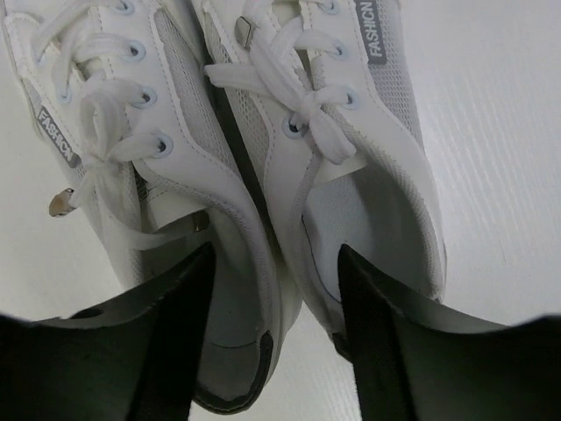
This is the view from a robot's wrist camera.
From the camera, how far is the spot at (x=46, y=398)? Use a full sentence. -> The camera sees the spot at (x=46, y=398) at a depth of 48 mm.
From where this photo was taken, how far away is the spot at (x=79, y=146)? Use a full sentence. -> The camera's distance to the spot at (x=79, y=146) comes out to 129 mm.
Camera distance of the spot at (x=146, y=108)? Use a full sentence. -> Along the camera's viewing axis, the spot at (x=146, y=108) is 115 mm out.
